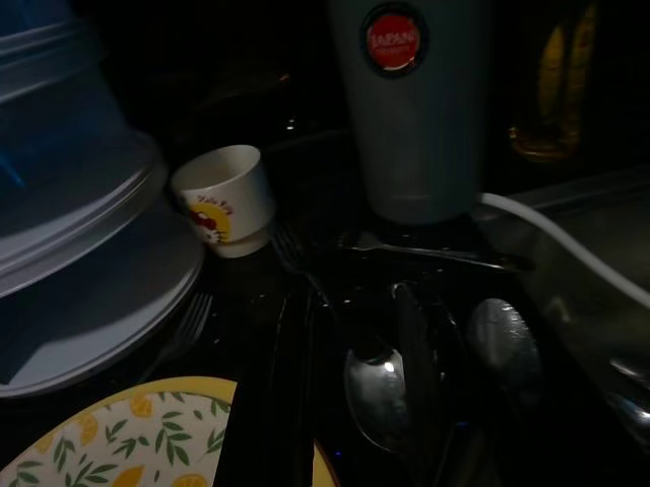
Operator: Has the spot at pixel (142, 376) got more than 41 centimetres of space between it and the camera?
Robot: Nope.
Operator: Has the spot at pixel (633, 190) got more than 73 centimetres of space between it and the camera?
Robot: Nope.
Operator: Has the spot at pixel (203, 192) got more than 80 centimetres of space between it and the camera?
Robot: Nope.
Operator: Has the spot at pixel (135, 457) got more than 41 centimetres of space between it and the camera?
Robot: Nope.
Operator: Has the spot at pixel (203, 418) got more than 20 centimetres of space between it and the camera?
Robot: Yep.
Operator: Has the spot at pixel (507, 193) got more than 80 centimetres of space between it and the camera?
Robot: Nope.
